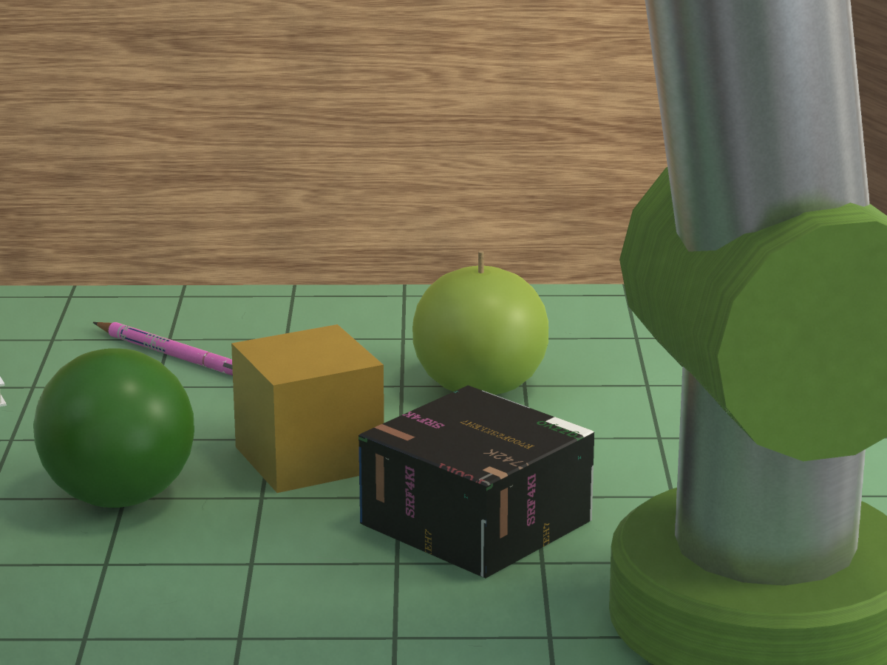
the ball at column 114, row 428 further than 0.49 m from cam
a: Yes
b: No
a

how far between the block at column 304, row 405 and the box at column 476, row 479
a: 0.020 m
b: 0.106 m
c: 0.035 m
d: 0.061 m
b

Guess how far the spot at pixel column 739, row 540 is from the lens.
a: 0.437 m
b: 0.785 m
b

